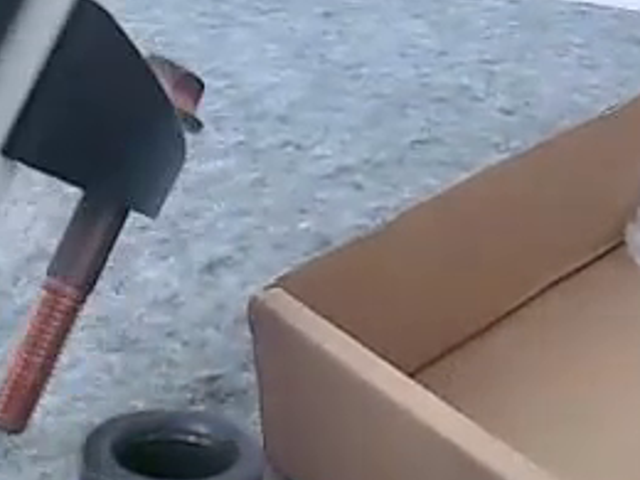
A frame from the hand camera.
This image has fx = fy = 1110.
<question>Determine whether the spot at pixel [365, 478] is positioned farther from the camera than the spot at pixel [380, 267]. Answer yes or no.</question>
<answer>No.</answer>
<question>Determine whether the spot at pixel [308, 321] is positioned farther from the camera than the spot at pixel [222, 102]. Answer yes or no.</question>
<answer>No.</answer>
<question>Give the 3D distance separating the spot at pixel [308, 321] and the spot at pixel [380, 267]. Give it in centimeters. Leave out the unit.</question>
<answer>3.7</answer>
